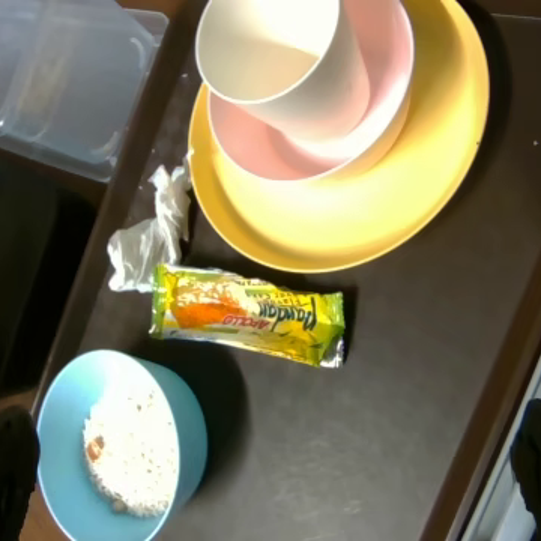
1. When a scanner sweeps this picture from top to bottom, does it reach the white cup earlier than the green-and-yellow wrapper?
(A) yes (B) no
(A)
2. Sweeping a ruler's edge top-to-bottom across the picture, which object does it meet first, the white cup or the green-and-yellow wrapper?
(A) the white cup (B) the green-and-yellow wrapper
(A)
